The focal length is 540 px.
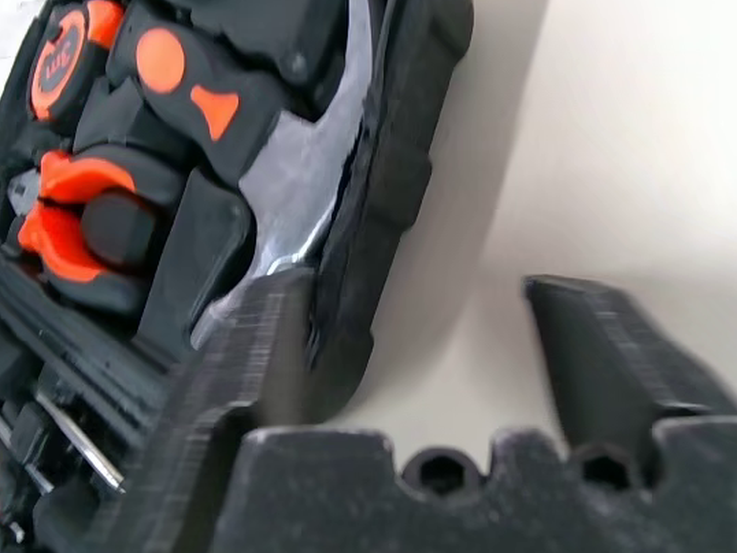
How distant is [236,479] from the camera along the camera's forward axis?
62mm

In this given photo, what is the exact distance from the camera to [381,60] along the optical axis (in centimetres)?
11.6

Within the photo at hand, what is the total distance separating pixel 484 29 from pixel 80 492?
7.03 inches

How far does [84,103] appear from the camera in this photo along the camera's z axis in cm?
22.2

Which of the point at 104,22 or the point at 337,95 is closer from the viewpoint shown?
the point at 337,95

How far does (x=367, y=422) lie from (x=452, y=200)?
0.057 meters

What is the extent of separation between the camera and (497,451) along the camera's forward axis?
0.063 metres

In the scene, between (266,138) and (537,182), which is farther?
(266,138)

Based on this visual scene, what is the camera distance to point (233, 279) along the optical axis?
0.472 feet

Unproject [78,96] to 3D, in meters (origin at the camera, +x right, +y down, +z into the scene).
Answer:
(-0.118, -0.073, 0.220)

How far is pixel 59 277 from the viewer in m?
0.185

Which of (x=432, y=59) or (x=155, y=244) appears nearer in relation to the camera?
(x=432, y=59)

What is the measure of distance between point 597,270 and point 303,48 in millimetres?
94

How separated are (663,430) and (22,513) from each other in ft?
0.679

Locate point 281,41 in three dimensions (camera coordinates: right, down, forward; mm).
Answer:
(-24, -64, 147)

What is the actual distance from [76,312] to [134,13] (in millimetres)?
115

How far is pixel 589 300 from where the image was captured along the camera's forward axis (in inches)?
3.69

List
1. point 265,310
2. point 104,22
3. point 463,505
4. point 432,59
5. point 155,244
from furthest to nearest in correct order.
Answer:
point 104,22 > point 155,244 > point 432,59 > point 265,310 > point 463,505

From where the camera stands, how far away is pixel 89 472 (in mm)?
172

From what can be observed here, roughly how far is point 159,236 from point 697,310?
0.148 metres

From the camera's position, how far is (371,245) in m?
0.118

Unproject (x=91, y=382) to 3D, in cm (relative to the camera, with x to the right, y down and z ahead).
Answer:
(-8.3, 3.2, 16.3)

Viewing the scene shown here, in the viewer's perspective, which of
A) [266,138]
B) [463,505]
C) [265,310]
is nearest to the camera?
[463,505]
